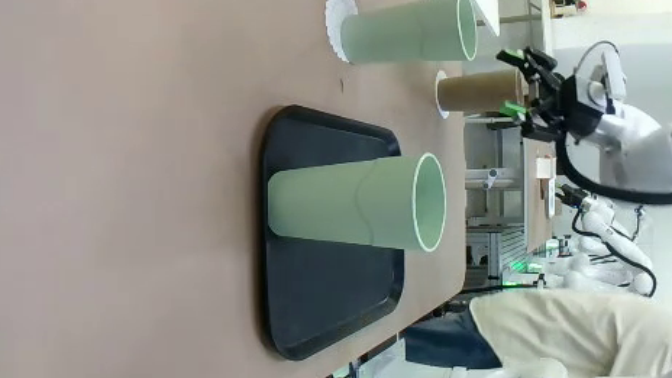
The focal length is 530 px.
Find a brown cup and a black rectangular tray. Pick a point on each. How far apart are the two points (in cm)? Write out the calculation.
Brown cup: at (472, 91), depth ≈ 98.0 cm
Black rectangular tray: at (325, 290), depth ≈ 61.3 cm
Difference in the image plane ≈ 39.6 cm
Depth difference = 98.0 − 61.3 = 36.7 cm
Straight-line distance = √(difference in the image plane² + depth difference²) = √(39.6² + 36.7²) = 54.0 cm
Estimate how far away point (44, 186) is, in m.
0.271
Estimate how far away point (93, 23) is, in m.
0.295
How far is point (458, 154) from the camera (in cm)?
118.2
